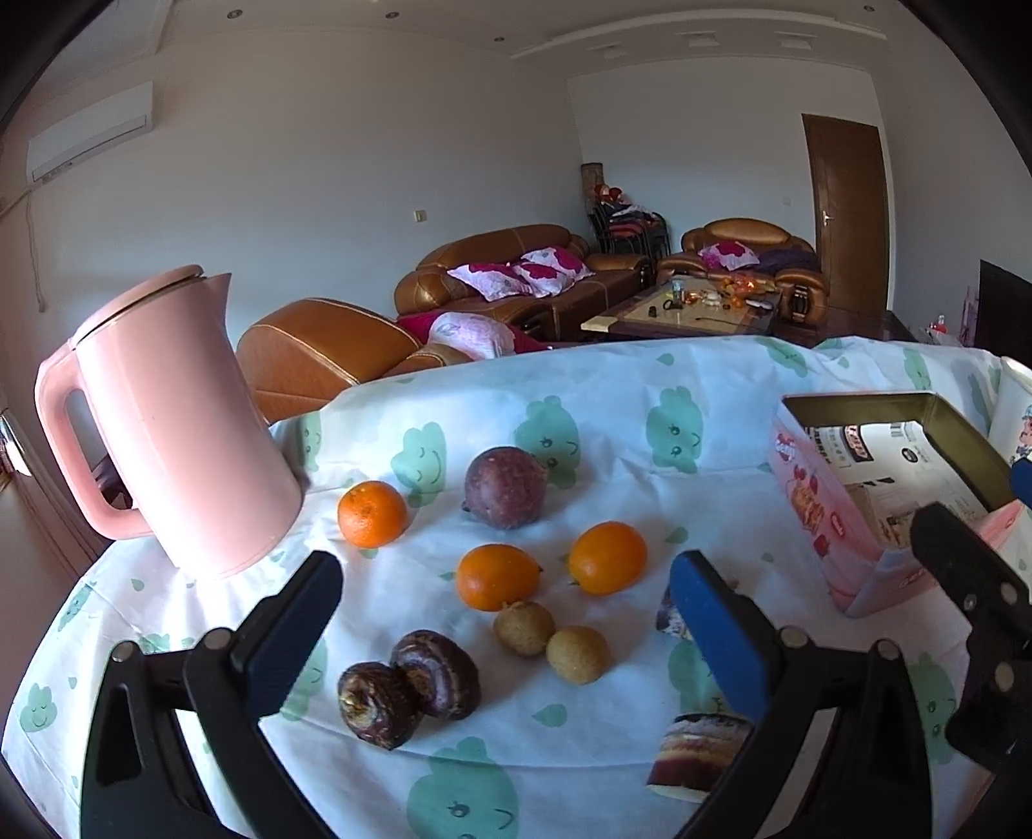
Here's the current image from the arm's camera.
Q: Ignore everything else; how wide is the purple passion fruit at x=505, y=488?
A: about 1.9 inches
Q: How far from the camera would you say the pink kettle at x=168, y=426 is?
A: about 7.3 inches
